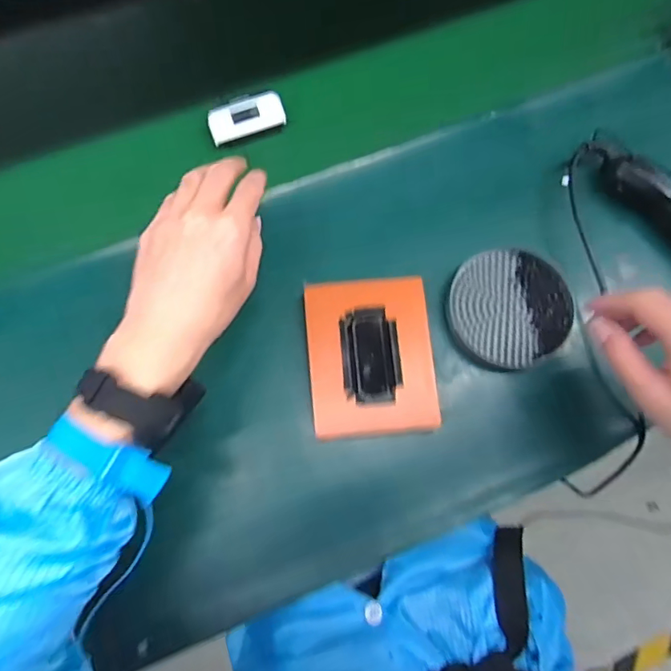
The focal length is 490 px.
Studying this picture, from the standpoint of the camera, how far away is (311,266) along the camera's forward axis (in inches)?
18.42

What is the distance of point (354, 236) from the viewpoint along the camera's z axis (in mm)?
481

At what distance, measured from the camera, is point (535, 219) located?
0.51 m

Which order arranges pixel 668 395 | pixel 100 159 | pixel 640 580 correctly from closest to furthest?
1. pixel 668 395
2. pixel 100 159
3. pixel 640 580

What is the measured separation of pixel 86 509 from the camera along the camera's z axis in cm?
28.1

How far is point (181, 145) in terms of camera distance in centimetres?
48.3

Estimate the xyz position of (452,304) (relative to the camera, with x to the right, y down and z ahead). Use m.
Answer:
(0.109, -0.029, 0.455)

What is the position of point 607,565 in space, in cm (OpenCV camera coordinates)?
(59.2, 50.2, 105.2)

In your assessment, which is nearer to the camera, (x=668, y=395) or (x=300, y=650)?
(x=668, y=395)

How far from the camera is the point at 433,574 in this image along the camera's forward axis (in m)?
0.53

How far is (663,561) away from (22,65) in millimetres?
1372

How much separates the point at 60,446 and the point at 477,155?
17.45 inches

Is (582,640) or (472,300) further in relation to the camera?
(582,640)

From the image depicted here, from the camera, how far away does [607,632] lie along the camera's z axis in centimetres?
104.8

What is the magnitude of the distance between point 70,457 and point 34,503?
2.9cm

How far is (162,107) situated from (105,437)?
0.55 m

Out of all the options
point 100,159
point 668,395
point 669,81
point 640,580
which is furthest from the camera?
point 640,580

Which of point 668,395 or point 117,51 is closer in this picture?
point 668,395

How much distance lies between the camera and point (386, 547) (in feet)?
1.45

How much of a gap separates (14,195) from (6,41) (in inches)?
9.77

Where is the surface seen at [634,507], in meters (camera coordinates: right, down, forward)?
(0.622, 0.359, 1.006)

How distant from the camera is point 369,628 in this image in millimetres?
499

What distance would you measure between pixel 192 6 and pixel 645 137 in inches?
22.21
